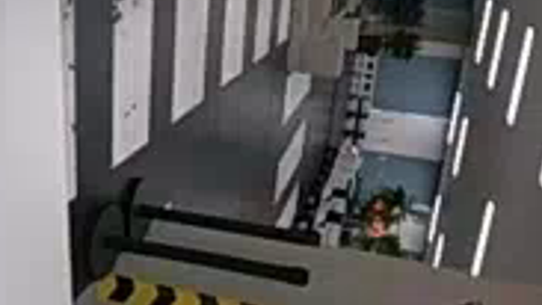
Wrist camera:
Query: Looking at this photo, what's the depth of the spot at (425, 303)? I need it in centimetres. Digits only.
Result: 290.1
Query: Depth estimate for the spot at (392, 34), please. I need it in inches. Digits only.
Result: 573.3
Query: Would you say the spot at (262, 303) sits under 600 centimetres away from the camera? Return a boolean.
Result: True
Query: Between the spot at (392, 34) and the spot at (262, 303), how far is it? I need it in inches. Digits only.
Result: 493.6
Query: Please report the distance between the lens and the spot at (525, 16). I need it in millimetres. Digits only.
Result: 8752
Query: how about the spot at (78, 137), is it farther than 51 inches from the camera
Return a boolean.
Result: True
